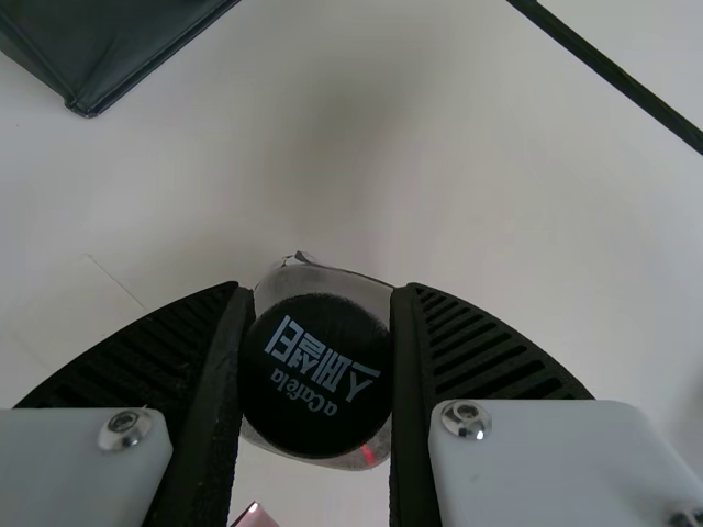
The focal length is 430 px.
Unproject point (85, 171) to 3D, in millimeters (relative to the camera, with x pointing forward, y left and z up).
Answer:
(273, 171, 54)

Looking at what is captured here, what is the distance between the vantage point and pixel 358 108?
29.8cm

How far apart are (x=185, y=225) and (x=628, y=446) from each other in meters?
0.260

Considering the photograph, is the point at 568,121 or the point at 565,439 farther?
the point at 568,121

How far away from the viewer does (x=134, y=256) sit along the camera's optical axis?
0.872ft

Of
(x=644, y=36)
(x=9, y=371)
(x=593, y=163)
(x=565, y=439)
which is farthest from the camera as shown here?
(x=644, y=36)

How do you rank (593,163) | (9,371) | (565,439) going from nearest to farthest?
1. (565,439)
2. (9,371)
3. (593,163)

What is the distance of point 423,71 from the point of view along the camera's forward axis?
0.308 metres

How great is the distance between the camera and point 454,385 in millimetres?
84

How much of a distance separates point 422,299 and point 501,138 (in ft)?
0.750

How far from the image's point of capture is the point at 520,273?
0.286m

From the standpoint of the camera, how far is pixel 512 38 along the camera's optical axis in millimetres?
320

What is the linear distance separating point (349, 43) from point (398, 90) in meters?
0.050

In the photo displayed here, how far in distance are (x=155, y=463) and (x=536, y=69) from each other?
1.139 ft

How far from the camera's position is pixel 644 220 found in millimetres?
301

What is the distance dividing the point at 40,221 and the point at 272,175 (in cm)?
14.7

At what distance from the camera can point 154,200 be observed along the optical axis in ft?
0.896

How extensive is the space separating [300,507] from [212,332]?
0.195 meters

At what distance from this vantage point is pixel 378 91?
0.990 feet

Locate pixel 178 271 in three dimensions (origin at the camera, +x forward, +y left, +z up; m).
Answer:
(0.266, 0.108, -0.009)

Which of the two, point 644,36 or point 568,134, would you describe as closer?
point 568,134

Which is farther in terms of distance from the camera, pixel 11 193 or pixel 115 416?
pixel 11 193

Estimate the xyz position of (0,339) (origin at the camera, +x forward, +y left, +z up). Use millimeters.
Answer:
(250, 207, -49)
